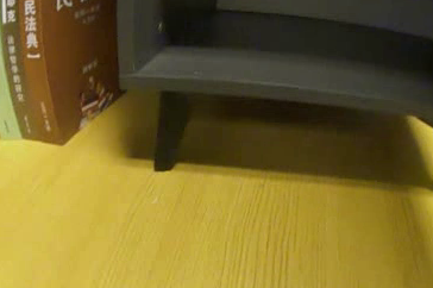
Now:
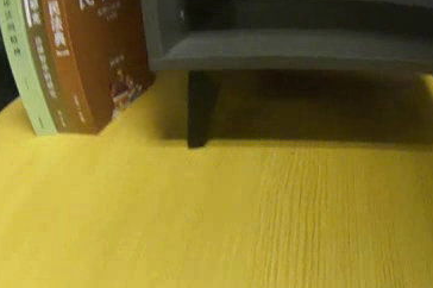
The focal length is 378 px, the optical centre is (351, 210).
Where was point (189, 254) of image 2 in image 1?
[150, 286]
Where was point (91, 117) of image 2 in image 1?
[56, 126]
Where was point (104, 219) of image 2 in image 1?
[64, 240]
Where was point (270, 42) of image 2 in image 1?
[250, 65]
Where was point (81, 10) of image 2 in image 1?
[57, 11]
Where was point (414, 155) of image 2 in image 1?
[389, 195]
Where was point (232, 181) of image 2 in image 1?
[198, 209]
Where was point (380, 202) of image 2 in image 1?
[349, 241]
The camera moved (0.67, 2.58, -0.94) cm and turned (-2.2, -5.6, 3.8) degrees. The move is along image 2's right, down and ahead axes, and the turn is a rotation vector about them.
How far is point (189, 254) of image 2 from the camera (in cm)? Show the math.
Same point in image 1: (150, 286)
Lens distortion: too large to triangulate
Depth by eye ≈ 29.4 cm
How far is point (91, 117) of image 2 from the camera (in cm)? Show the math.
Same point in image 1: (56, 126)
Lens distortion: too large to triangulate
Depth by eye ≈ 39.4 cm
